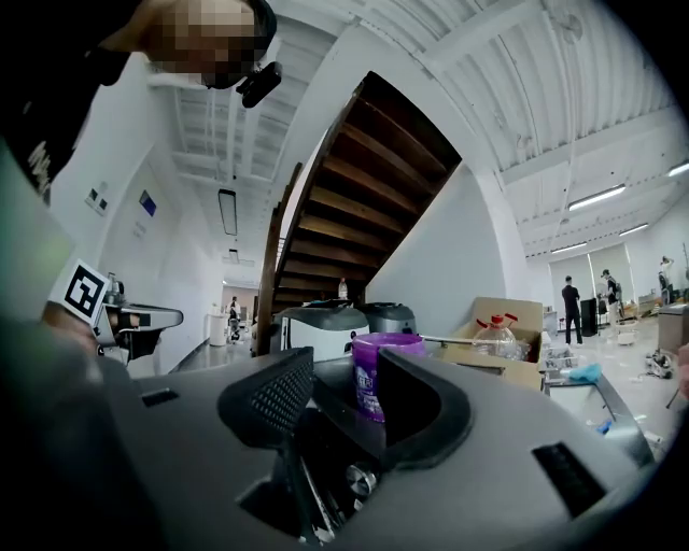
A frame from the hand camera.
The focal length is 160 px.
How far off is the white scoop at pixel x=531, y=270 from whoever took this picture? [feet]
Not visible

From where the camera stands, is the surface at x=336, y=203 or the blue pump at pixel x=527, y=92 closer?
Not in this picture

